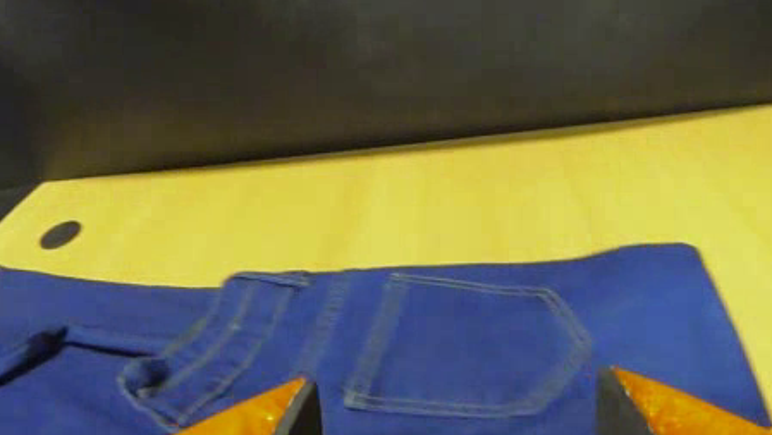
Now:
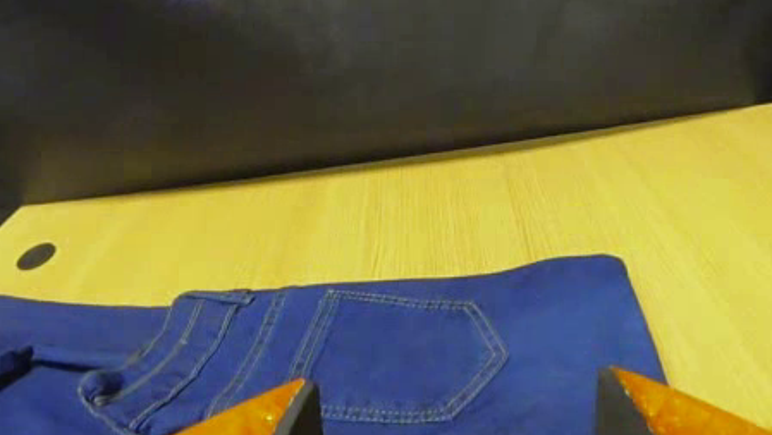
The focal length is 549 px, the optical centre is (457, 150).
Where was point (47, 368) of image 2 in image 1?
[81, 352]
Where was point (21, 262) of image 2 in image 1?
[44, 240]
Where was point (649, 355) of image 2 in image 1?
[734, 345]
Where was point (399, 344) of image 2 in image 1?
[475, 332]
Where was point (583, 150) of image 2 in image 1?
[639, 138]
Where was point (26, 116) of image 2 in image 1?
[55, 87]
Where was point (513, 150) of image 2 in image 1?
[567, 136]
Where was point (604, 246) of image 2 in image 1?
[676, 235]
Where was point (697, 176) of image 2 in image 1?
[754, 167]
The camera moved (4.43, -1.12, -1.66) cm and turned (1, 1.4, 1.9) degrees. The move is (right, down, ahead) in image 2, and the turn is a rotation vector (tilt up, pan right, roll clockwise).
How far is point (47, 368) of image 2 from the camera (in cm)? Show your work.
Match in image 1: (81, 352)
Lens distortion: too large to triangulate
Estimated depth ≈ 31.6 cm
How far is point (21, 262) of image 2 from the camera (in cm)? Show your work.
Match in image 1: (44, 240)
Lens distortion: too large to triangulate
Estimated depth ≈ 51.7 cm
